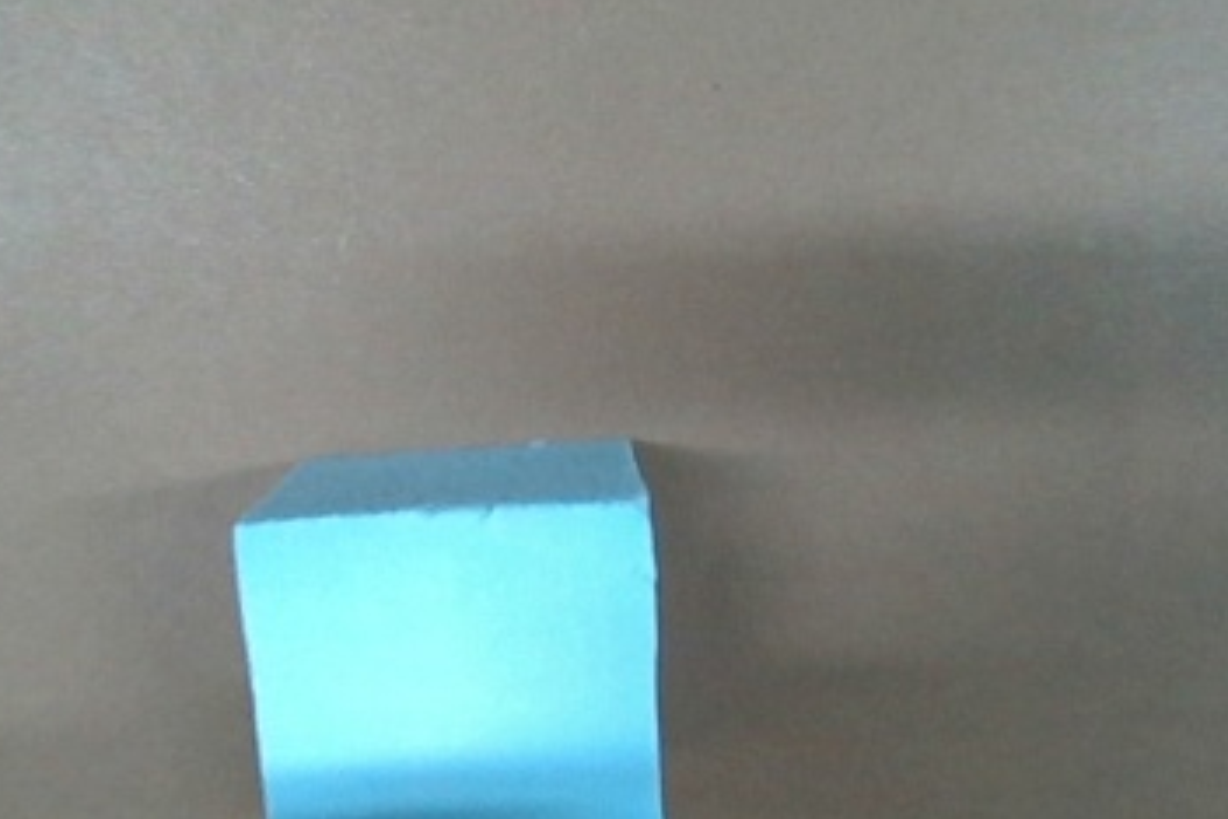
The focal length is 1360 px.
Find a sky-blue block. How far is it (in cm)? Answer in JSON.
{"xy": [449, 603], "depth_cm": 18.9}
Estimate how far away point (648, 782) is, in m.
0.194
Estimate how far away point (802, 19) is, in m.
0.227
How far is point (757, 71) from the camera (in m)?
0.229
